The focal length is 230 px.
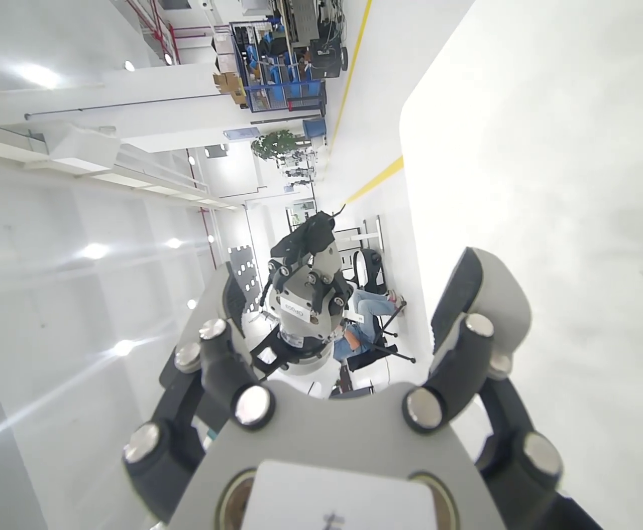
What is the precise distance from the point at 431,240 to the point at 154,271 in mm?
6179

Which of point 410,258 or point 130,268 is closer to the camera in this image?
point 410,258

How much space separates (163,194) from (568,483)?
24.711 feet

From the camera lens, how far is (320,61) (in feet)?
10.403

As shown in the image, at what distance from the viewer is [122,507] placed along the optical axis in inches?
128.93

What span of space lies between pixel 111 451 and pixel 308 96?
279.16 inches

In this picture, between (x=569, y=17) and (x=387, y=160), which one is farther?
(x=387, y=160)

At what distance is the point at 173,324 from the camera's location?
16.328 feet

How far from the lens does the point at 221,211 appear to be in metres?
7.304

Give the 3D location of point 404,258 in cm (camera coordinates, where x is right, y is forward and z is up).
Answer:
(67.9, 239.2, -11.4)

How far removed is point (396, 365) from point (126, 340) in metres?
4.706

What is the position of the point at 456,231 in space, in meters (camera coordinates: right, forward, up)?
(0.193, 0.372, 0.027)

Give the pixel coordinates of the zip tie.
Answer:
(338,212)

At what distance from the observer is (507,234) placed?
276mm

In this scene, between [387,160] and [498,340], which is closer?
[498,340]

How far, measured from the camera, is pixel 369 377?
4.122 metres

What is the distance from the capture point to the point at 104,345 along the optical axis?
12.019 ft

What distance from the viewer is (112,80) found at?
14.074 feet
